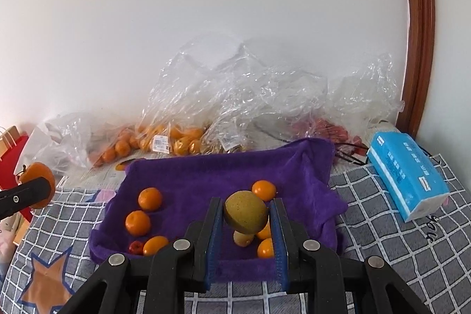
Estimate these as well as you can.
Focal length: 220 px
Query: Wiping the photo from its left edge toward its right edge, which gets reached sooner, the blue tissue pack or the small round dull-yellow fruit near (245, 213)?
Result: the small round dull-yellow fruit
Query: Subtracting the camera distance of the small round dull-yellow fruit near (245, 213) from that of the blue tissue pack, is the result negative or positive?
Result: positive
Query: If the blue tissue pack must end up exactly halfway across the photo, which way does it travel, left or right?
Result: left
